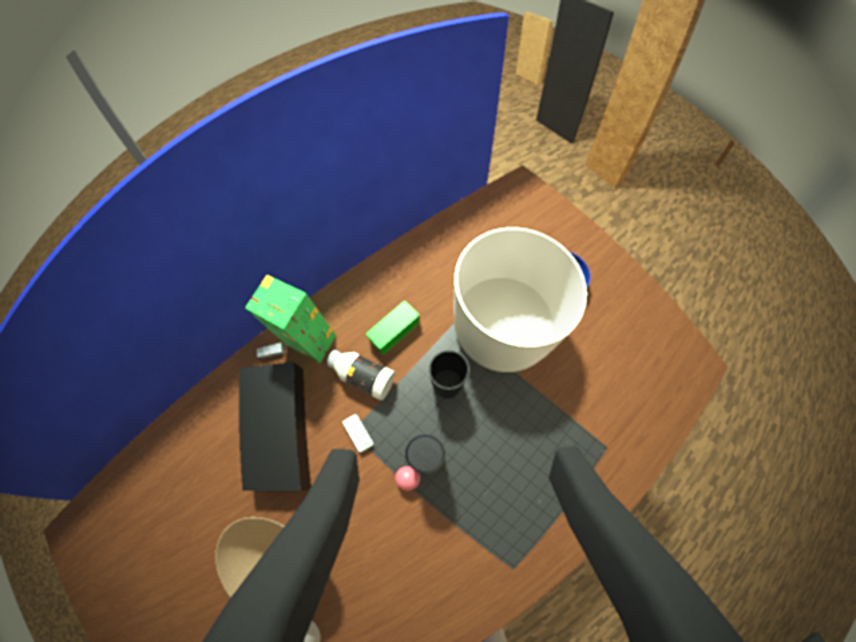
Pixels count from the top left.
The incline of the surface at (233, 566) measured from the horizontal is 65 degrees.
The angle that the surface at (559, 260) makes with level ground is 90 degrees.
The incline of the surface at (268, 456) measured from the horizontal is 0 degrees.
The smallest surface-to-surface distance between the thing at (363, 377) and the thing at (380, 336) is 2.4 centimeters.
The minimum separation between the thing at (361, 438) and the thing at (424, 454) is 6.7 centimeters.
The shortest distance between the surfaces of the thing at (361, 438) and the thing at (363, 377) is 4.3 centimeters.
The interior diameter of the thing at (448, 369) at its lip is 5.7 centimeters.
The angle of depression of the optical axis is 67 degrees.
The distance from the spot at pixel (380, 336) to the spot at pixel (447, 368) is 13.0 centimeters.
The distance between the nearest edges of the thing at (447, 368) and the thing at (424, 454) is 7.3 centimeters.
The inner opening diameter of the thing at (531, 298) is 19.9 centimeters.
